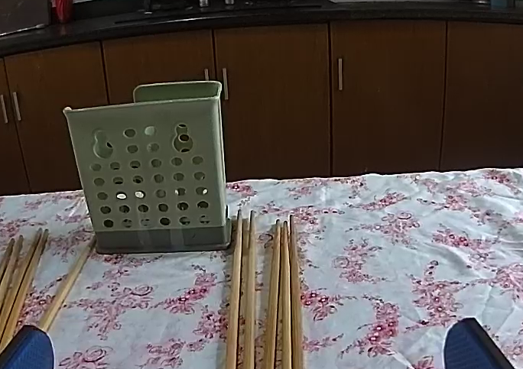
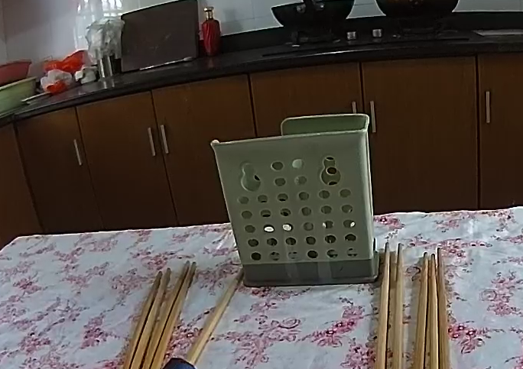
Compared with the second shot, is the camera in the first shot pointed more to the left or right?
right
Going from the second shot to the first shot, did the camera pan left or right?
right
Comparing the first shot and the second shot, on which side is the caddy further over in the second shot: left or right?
right
